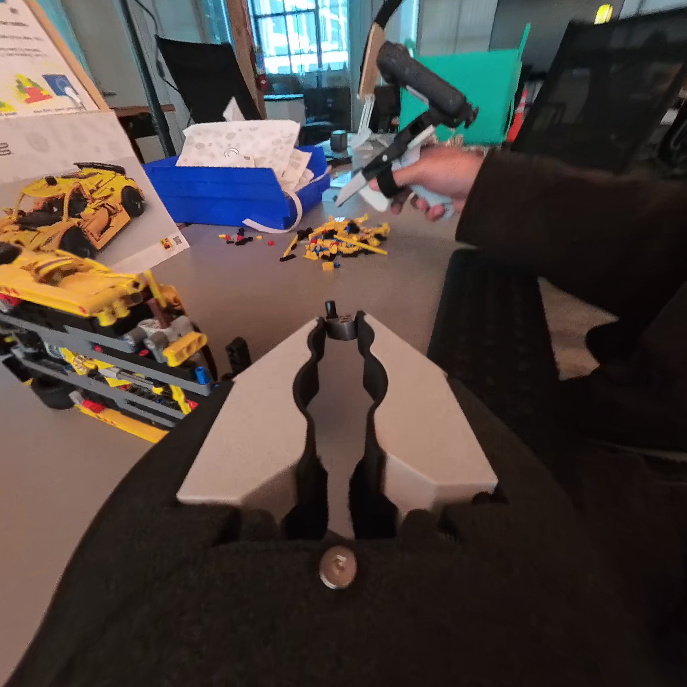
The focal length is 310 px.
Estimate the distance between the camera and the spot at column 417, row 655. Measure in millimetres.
40 mm
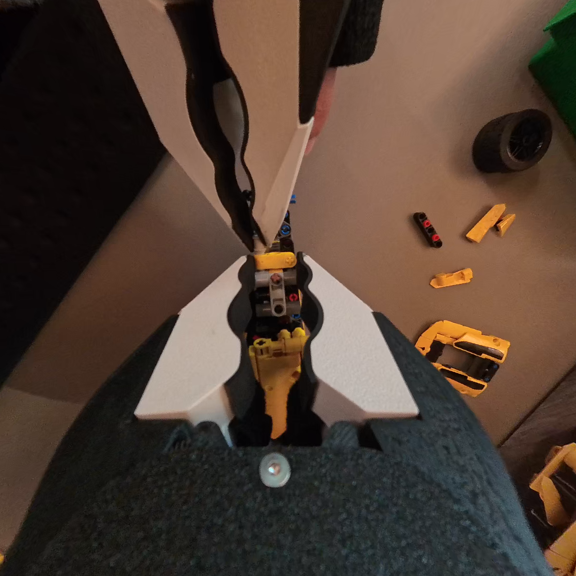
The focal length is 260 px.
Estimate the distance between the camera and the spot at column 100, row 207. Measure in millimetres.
197 mm
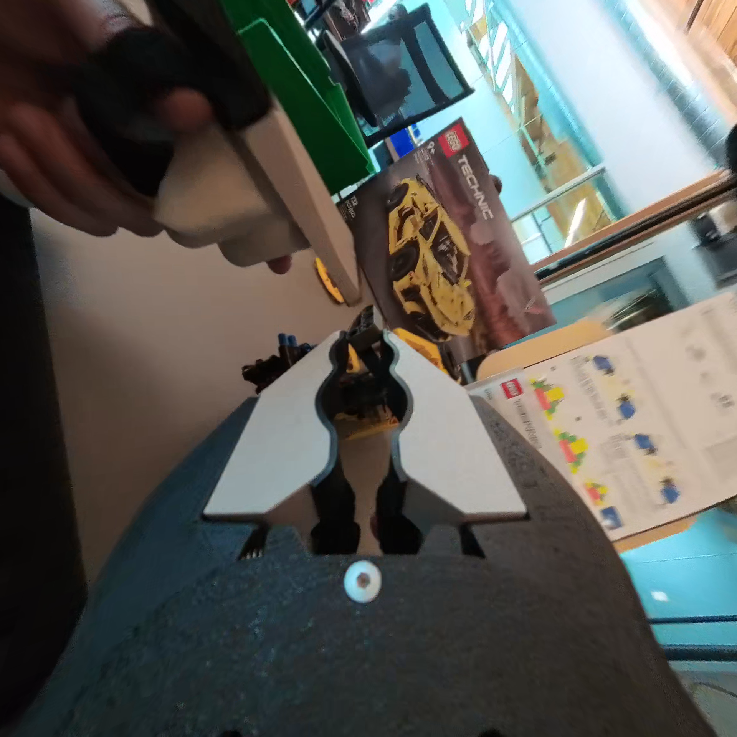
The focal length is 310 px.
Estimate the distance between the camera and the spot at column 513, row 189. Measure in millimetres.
4045 mm
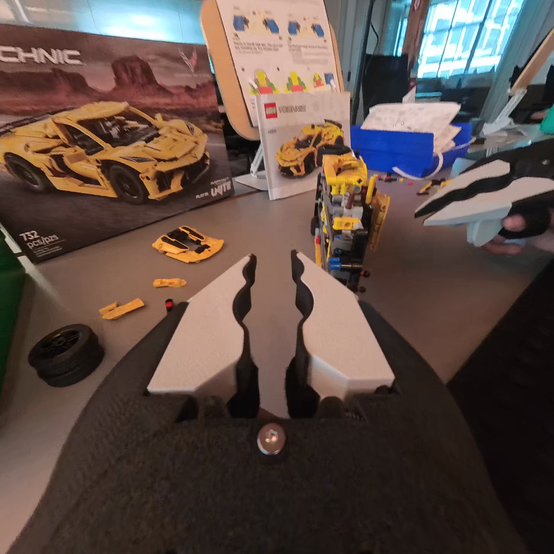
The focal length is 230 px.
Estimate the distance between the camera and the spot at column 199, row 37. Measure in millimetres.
3470 mm
